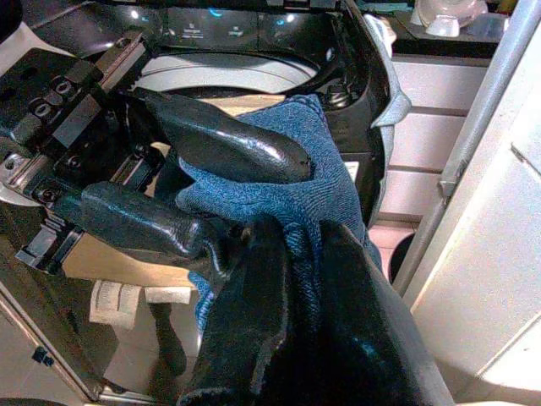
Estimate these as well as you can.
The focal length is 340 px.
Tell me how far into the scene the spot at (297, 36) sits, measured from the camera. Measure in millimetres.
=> 638 millimetres
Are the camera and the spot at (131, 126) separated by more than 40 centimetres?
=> Nope
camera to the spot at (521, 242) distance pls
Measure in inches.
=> 10.1 inches
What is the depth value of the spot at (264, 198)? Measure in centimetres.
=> 9.4 centimetres
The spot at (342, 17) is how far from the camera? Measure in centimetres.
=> 56.8 centimetres
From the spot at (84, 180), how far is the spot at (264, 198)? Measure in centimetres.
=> 8.4 centimetres
